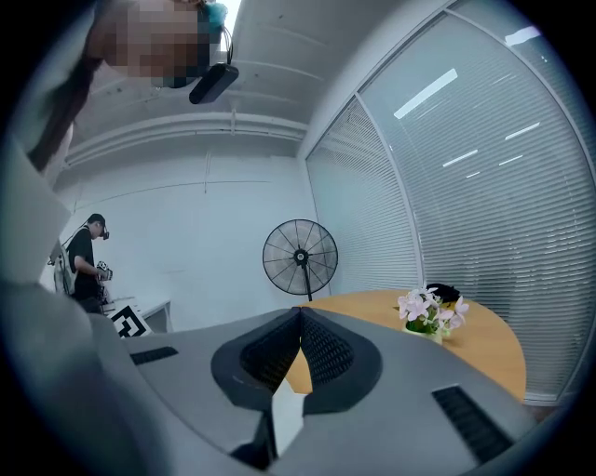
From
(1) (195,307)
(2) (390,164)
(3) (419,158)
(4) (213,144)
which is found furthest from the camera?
(4) (213,144)

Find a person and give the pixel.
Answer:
(88, 260)

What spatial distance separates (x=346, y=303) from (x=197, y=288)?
5.201 feet

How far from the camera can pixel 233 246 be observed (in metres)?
1.598

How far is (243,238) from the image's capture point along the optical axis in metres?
1.662

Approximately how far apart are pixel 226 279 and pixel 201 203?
1020 mm

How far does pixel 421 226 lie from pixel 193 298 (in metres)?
2.207

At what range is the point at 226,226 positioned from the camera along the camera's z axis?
1.619m

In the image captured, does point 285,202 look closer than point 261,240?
No

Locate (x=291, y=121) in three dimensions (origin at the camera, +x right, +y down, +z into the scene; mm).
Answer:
(-113, -1627, 1631)

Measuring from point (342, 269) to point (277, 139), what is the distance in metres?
2.359

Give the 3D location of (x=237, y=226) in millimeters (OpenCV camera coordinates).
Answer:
(-789, -136, 1663)

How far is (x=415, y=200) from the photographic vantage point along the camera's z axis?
2.335ft

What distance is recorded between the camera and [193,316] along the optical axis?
1261 mm

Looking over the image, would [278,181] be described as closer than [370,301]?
No

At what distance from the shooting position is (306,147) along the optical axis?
185.5 centimetres

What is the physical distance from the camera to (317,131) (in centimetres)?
157.1

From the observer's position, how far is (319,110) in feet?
4.708
